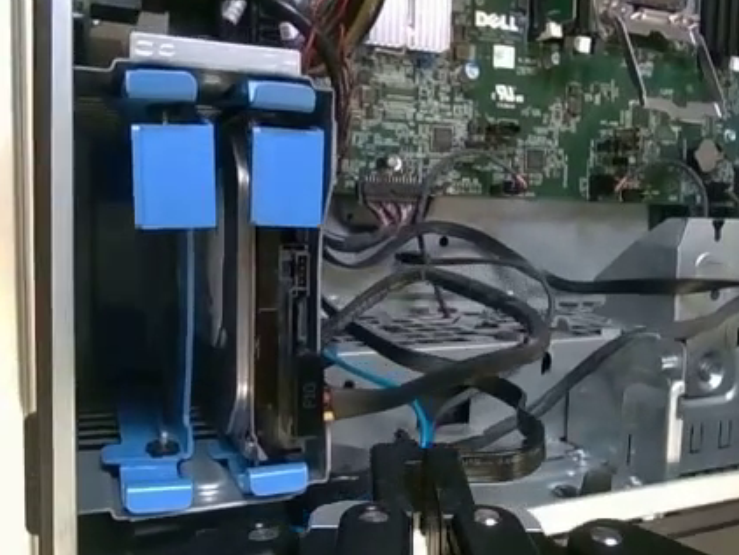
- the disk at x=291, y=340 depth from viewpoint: 20 cm.
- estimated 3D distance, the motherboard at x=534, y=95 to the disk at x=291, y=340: 24 cm.
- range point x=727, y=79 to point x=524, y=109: 16 cm.
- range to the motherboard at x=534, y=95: 38 cm.
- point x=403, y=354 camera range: 25 cm.
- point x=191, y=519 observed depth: 18 cm.
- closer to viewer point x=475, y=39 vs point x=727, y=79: Point x=475, y=39.
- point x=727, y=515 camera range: 25 cm.
